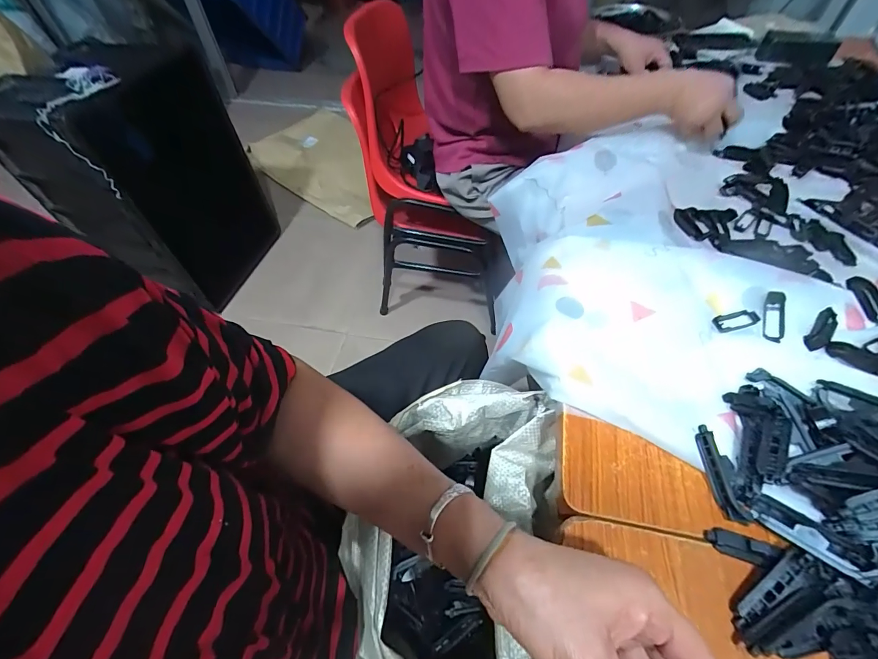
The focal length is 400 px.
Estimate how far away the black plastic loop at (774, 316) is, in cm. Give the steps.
Edge pixels: (774, 291), (773, 342)
Actual size ~ 5.4 cm
Size in the image = sqrt((774 - 773)**2 + (342 - 291)**2) = 51 px
Distance from the camera = focal length * actual size / size in the image = 400 * 5.4 / 51 = 42.4 cm
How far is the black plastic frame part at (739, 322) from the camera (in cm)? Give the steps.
Edge pixels: (713, 326), (759, 316)
Actual size ~ 4.9 cm
Size in the image = sqrt((759 - 713)**2 + (326 - 316)**2) = 47 px
Distance from the camera = focal length * actual size / size in the image = 400 * 4.9 / 47 = 41.7 cm
